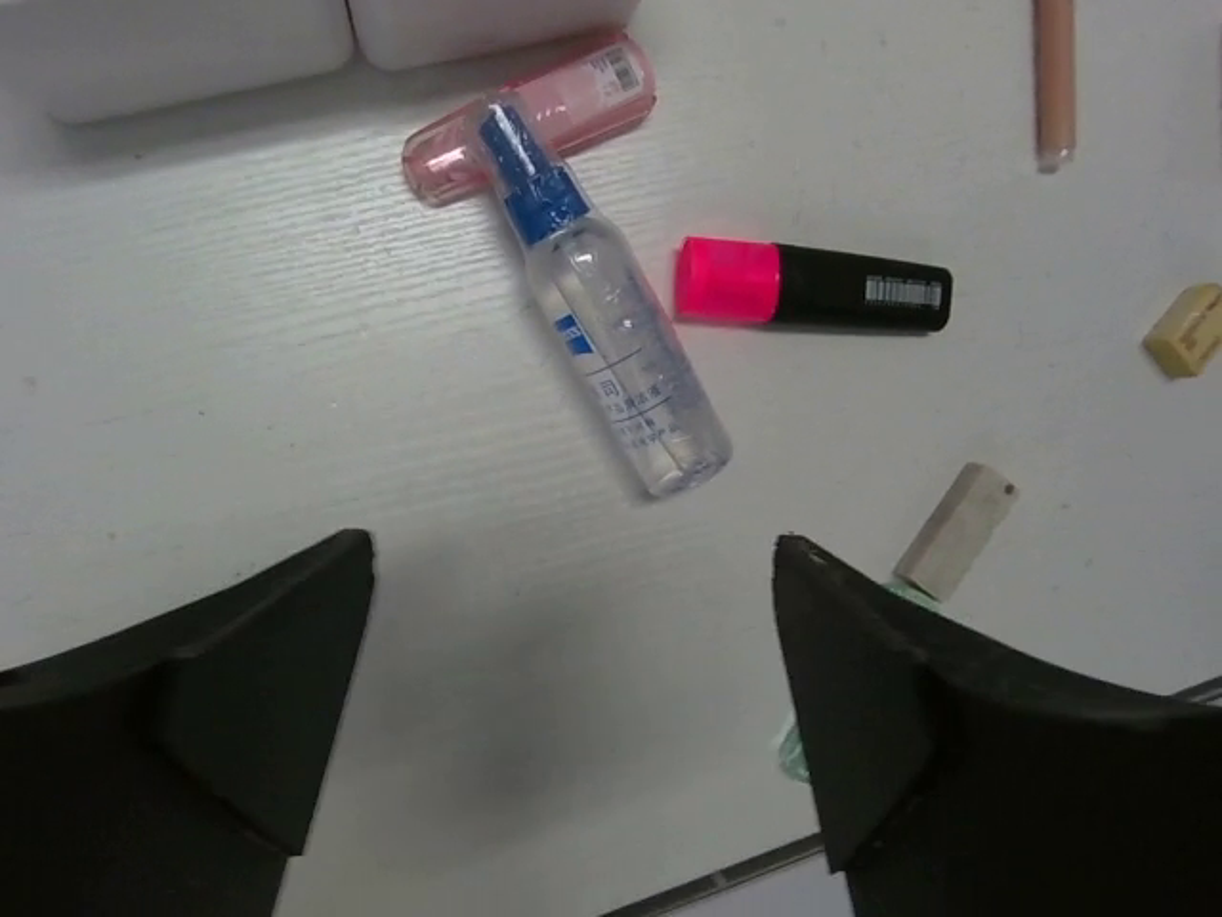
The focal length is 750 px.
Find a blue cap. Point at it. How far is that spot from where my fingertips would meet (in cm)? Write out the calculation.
Where the fingertips would meet: pixel (569, 550), depth ≈ 14.9 cm
Blue cap: pixel (545, 199), depth ≈ 22.0 cm
Ahead = object depth − fingertip depth = 22.0 − 14.9 = 7.1 cm
Right of the fingertips ≈ -1.0 cm
Down from the fingertips ≈ -9.5 cm
Straight-line distance = √(ahead² + right² + down²) = √(7.1² + (-1.0)² + (-9.5)²) = 11.9 cm
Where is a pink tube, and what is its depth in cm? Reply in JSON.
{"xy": [596, 96], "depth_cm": 23.6}
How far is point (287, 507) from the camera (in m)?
0.24
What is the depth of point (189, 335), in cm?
22.9
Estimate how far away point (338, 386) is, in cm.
24.1
